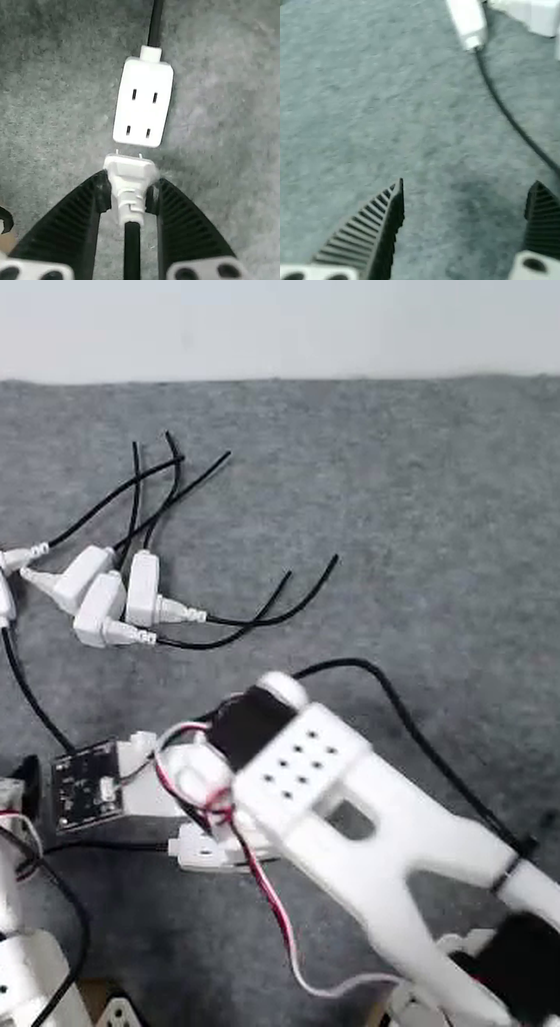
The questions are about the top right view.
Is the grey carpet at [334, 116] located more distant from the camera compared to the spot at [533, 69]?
Yes.
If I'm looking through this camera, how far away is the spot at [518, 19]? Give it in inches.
7.2 inches.
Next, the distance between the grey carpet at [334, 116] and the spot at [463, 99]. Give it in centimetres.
10.1 centimetres.
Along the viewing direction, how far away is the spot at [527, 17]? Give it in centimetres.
17.4 centimetres.
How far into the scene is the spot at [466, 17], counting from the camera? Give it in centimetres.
18.0 centimetres.
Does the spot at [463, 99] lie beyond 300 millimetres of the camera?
No.
